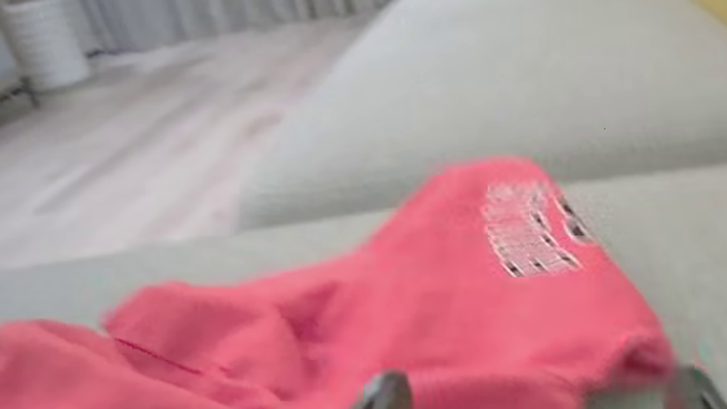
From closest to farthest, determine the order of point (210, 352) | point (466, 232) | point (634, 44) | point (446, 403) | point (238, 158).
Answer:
point (446, 403), point (210, 352), point (466, 232), point (634, 44), point (238, 158)

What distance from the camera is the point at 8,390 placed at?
203 millimetres

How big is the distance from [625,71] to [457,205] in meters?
0.420

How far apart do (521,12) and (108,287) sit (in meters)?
0.678

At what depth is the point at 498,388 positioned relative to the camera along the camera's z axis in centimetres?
17.4

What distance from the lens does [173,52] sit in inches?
145.83

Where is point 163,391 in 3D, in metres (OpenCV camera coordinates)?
(-0.051, 0.049, 0.176)

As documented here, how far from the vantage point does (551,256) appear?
0.236 meters

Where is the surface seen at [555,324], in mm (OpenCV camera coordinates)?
(63, 38, 204)

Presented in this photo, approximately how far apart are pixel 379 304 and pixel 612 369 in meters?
0.083

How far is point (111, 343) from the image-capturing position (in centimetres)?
23.0

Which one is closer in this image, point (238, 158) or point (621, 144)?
point (621, 144)

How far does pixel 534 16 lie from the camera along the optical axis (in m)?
0.864

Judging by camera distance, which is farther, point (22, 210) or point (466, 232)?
point (22, 210)

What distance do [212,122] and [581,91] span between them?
1.808 metres

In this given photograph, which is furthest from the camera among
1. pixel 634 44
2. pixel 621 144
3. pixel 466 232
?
pixel 634 44

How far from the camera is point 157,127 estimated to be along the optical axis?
235.6cm

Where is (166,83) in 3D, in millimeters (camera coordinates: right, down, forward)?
(-767, -465, 3009)

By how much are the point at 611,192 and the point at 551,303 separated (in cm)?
17.2

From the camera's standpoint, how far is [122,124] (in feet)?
8.166

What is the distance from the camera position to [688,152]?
50.2cm

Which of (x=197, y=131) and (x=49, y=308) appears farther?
(x=197, y=131)

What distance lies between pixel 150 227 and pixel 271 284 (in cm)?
137.8
